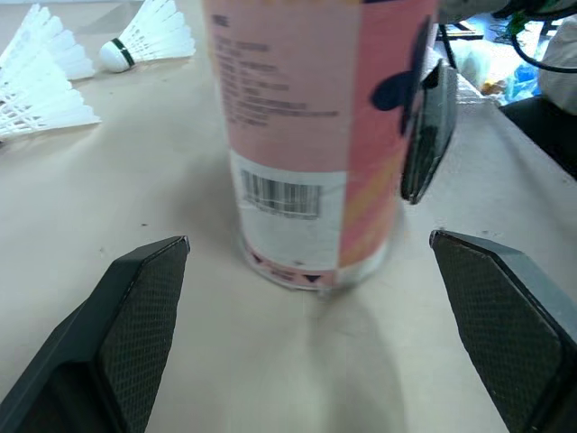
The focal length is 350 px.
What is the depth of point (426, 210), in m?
0.175
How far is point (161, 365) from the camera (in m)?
0.078
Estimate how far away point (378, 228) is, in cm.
12.3
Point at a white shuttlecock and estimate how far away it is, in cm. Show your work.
Location: (157, 33)
Edges: (108, 41), (185, 24)
Size in pixels = sqrt((185 - 108)^2 + (41 - 24)^2) = 79 px
Actual size ≈ 6.8 cm
Distance = focal length * actual size / size in pixels = 350 * 6.8 / 79 = 30.1 cm
